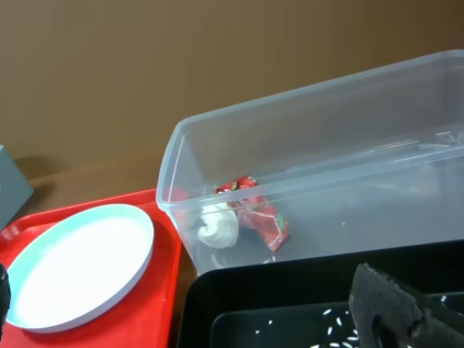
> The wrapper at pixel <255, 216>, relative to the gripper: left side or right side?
Right.
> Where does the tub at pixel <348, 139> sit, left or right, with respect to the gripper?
Right.
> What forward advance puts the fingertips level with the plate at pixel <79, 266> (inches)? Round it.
~10 in.
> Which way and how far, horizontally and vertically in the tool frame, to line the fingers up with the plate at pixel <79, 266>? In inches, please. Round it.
Left by 5 in / down by 9 in.
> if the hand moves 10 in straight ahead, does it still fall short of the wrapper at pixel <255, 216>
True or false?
False.
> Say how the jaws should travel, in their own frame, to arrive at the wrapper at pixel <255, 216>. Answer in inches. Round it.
Right by 2 in / down by 4 in / forward by 6 in.
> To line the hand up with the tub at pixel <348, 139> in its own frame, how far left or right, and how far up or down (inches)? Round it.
Right by 8 in / down by 4 in.
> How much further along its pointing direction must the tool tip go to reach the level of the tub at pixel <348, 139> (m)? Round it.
~0.32 m.
